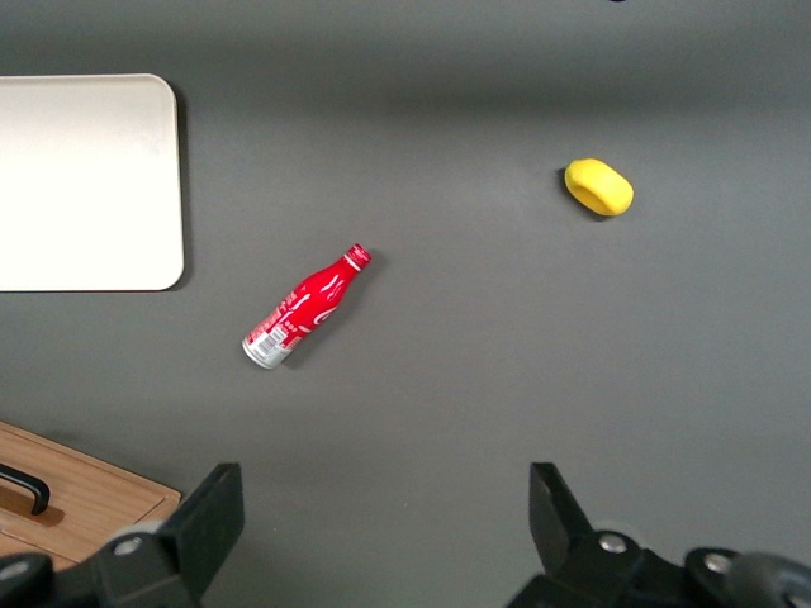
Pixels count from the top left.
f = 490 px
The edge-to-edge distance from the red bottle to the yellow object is 0.248 meters.
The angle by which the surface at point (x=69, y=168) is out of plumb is 90 deg.
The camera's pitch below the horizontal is 86 deg.
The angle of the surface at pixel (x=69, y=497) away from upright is 6 deg.
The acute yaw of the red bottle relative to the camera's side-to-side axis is 44 deg.
